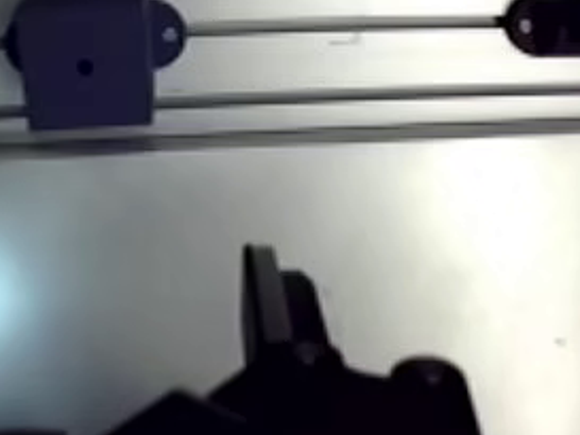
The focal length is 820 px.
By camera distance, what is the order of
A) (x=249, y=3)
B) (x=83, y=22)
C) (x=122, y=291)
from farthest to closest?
1. (x=122, y=291)
2. (x=249, y=3)
3. (x=83, y=22)

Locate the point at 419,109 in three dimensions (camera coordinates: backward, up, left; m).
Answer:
(-0.564, 0.075, -0.091)

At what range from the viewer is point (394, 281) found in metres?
0.61

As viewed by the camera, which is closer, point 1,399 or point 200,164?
point 200,164

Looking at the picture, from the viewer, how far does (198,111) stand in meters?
0.55

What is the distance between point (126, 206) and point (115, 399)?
0.18 meters

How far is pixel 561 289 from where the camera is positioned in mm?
638

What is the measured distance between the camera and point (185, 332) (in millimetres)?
614

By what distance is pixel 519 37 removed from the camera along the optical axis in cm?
53.4

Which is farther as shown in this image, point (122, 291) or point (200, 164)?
point (122, 291)

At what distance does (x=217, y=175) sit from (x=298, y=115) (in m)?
0.07

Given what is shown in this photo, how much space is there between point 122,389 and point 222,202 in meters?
0.18

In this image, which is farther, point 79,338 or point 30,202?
point 79,338

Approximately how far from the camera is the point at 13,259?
569mm

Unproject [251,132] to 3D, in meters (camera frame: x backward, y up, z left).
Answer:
(-0.557, 0.058, 0.026)

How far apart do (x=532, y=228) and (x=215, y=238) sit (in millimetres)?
241

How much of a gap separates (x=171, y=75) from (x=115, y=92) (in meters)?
0.08

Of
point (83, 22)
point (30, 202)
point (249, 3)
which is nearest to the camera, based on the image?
point (83, 22)

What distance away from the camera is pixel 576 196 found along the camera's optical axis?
1.967ft

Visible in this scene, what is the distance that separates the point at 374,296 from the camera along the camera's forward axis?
24.30 inches

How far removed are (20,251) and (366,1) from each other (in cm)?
30.0

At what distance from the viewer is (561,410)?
70.2 cm

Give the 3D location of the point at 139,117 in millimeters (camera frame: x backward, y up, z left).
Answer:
(-467, 58, 88)
